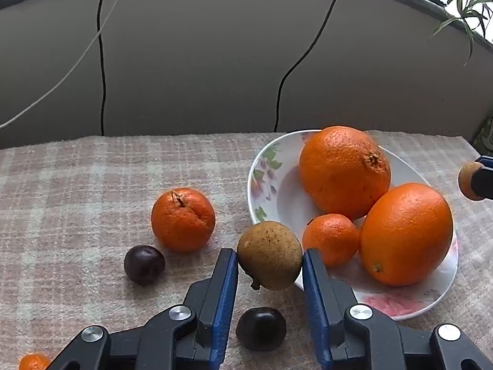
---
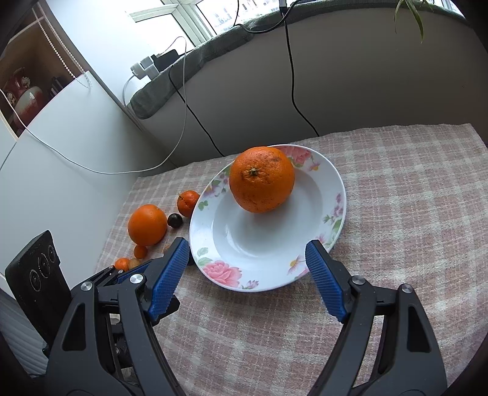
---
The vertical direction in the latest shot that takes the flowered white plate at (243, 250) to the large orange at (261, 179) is up.
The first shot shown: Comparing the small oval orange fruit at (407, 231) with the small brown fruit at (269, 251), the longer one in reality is the small oval orange fruit.
